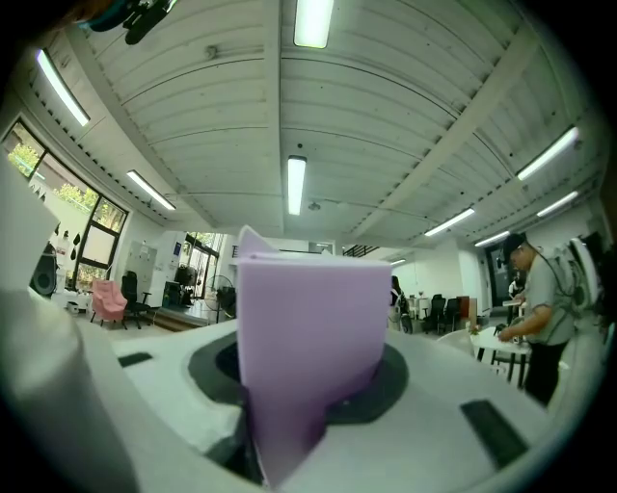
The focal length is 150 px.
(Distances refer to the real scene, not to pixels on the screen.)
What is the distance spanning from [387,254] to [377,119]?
183.14 inches

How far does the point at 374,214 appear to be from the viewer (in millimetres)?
2795

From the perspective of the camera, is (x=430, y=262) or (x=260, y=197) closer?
(x=260, y=197)

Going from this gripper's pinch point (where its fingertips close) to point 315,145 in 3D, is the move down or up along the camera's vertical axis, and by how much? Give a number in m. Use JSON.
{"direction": "up", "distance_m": 1.274}

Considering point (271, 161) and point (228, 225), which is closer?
point (271, 161)

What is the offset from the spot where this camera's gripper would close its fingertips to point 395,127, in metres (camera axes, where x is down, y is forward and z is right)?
(-1.358, 1.052, 1.051)

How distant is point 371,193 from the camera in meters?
2.286

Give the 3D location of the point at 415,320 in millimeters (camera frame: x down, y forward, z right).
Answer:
(2376, 3665, 3722)

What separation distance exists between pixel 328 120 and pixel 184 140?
1792 millimetres

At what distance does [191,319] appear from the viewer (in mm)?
2916

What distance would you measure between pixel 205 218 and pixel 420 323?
21.876 feet

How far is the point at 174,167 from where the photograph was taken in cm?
174.1

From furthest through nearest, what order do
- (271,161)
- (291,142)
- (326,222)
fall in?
(326,222)
(271,161)
(291,142)

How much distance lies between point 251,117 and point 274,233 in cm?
280.5

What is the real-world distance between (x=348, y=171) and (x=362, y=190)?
49.6cm

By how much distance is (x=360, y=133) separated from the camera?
132.4 cm

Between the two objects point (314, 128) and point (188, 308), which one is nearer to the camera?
point (314, 128)

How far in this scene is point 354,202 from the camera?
2607 mm

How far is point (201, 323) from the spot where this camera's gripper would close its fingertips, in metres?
4.142

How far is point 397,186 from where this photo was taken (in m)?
2.029

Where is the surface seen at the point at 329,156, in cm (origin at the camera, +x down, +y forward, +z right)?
(-116.5, 168.7, 37.4)

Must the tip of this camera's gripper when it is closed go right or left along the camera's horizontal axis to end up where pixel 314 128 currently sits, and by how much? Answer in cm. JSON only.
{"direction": "right", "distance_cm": 16.6}

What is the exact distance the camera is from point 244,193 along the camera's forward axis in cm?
246.4

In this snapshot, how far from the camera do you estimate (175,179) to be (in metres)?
1.993

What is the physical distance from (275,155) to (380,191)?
179.5 cm

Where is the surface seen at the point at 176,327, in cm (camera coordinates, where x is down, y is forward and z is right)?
(184.3, 243.9, -278.5)

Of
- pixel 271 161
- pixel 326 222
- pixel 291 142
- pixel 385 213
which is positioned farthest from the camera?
pixel 326 222
